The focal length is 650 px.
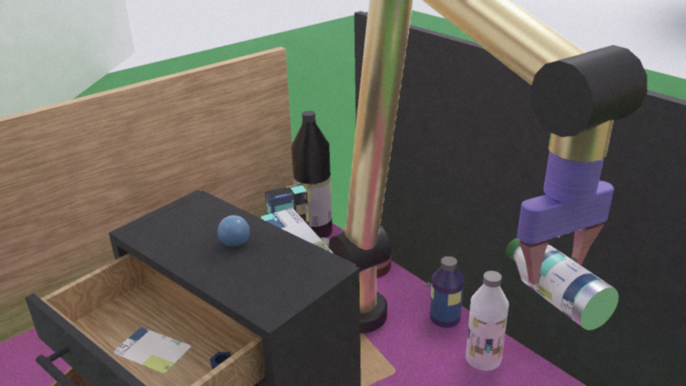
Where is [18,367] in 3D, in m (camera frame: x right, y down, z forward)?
(-0.606, 0.325, 1.209)

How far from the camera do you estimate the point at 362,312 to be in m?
1.263

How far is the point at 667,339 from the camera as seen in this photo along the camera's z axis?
3.842ft

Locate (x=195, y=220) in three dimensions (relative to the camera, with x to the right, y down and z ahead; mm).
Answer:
(-216, 40, 950)

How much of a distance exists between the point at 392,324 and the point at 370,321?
0.062 metres

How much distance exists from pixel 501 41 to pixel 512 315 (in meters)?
0.881

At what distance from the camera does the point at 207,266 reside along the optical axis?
0.848 meters

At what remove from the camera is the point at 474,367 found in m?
1.181

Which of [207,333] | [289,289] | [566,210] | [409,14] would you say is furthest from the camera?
[409,14]

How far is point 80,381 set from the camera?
45.69 inches

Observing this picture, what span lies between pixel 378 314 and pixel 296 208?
311 mm

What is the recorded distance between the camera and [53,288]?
4.568ft

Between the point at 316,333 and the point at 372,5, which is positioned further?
the point at 372,5

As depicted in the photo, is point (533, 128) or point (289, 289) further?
point (533, 128)

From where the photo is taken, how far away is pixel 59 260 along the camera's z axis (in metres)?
1.376

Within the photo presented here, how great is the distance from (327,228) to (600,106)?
963mm

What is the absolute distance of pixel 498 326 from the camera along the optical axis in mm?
1126
